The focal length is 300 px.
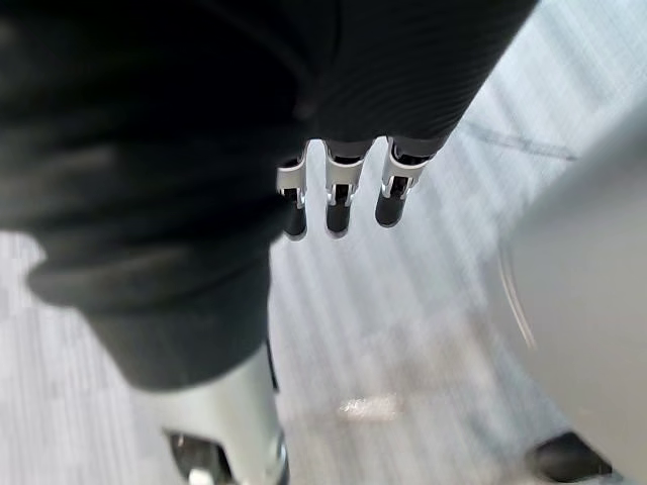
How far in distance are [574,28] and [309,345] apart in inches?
28.23

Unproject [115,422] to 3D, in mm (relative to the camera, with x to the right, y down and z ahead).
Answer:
(-623, 521, 950)

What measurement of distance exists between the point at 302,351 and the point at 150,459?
61.8cm

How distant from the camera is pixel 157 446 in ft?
2.79

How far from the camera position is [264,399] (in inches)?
3.20

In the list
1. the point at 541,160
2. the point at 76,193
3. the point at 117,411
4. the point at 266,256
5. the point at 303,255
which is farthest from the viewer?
the point at 117,411

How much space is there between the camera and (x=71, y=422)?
1090 millimetres

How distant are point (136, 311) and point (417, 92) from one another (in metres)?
0.08

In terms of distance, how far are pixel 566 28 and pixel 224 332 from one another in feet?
2.32

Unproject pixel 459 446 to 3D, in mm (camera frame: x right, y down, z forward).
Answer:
(243, 323, 518)

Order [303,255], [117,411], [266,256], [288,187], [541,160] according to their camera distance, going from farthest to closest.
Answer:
[117,411] → [303,255] → [541,160] → [288,187] → [266,256]

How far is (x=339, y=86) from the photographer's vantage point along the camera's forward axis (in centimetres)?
6.8

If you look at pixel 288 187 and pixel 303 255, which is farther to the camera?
pixel 303 255

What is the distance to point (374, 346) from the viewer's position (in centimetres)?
58.4

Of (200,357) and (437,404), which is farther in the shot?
(437,404)

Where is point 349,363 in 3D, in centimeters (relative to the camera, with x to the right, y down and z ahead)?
(6.6, 21.3, 60.4)

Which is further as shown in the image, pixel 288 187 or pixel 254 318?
pixel 288 187

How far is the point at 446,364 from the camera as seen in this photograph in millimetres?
532

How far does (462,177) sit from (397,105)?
0.52 meters

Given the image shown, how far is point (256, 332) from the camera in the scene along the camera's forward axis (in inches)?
2.88

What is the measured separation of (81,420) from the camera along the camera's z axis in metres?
1.05

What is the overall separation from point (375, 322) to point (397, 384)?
4.59 inches

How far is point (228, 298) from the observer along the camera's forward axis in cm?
6.5
